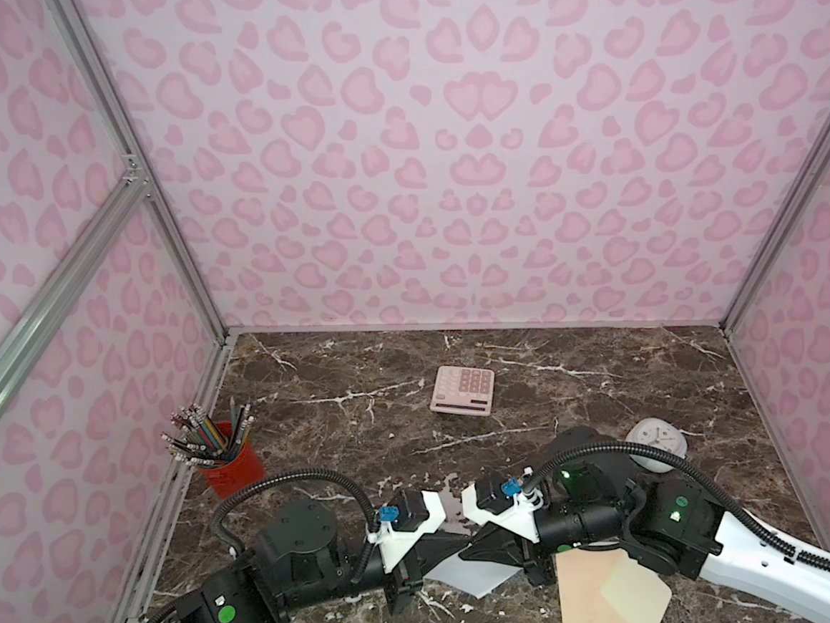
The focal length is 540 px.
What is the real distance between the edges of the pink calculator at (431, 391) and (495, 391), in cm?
13.0
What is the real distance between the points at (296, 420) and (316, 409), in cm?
4.6
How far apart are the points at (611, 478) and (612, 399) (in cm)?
61.9
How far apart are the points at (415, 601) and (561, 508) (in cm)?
38.7
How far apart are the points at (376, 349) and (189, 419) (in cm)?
45.1
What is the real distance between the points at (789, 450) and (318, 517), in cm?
98.7
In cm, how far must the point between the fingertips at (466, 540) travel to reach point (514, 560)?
6.1
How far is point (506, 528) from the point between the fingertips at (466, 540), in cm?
7.8
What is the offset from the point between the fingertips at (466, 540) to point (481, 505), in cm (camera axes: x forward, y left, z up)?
-8.0, -1.3, 6.0
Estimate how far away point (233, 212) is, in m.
1.04
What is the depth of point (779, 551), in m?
0.47
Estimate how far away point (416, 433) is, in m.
1.05
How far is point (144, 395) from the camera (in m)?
1.00
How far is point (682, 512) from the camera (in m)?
0.51
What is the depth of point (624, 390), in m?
1.12
